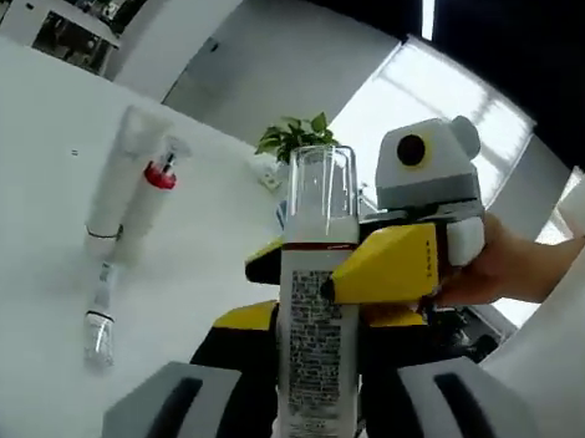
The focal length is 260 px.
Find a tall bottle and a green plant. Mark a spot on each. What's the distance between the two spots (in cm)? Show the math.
Tall bottle: at (318, 346), depth ~ 7.8 cm
Green plant: at (296, 135), depth ~ 108.3 cm
Gap across the image ~ 26.6 cm
Depth gap = 108.3 - 7.8 = 100.5 cm
Total distance = sqrt(gap across the image**2 + depth gap**2) = sqrt(26.6**2 + 100.5**2) = 104.0 cm
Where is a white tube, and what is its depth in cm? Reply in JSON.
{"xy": [128, 172], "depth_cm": 21.6}
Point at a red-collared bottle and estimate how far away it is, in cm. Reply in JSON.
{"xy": [159, 178], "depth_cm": 25.0}
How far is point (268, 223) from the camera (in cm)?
73.6
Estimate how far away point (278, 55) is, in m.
2.818
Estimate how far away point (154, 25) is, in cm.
181.0
